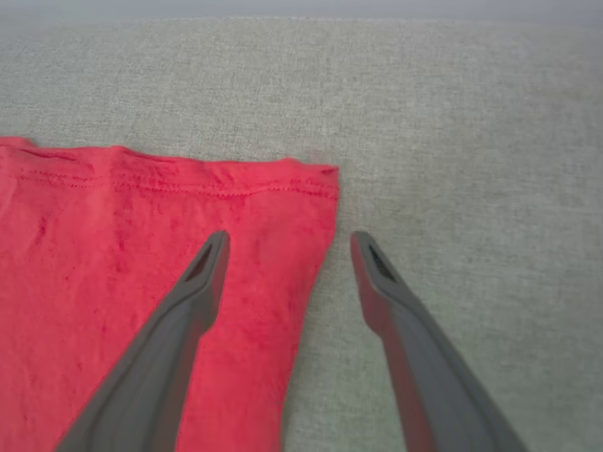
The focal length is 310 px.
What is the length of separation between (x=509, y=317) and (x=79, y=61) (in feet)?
0.95

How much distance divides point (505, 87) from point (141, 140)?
0.664 ft

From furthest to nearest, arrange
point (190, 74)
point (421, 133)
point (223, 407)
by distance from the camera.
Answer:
point (190, 74) → point (421, 133) → point (223, 407)

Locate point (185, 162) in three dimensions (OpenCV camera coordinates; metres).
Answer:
(-0.063, -0.035, 0.164)

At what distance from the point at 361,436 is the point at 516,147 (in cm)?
15.6

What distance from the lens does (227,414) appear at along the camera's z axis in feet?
0.44

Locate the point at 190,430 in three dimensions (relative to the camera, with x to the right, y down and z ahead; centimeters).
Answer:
(-4.9, 9.1, 13.3)

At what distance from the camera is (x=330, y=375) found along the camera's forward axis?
0.457 ft

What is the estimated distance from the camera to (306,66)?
17.6cm

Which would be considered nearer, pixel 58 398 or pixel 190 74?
pixel 58 398

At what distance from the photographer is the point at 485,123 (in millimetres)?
159

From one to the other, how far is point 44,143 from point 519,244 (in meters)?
0.27

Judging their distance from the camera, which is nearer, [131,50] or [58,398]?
[58,398]

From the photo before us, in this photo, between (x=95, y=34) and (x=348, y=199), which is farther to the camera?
(x=95, y=34)

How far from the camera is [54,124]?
0.588 ft

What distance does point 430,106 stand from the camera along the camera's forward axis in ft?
0.54

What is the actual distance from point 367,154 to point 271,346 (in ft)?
0.35

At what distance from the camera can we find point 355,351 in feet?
0.46

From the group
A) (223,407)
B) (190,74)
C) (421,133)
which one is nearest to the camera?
(223,407)

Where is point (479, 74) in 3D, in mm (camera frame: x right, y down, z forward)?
(97, -83, 168)

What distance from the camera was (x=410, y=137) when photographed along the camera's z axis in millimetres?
160

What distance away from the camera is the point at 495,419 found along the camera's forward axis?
55 mm

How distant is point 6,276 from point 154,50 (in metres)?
0.16
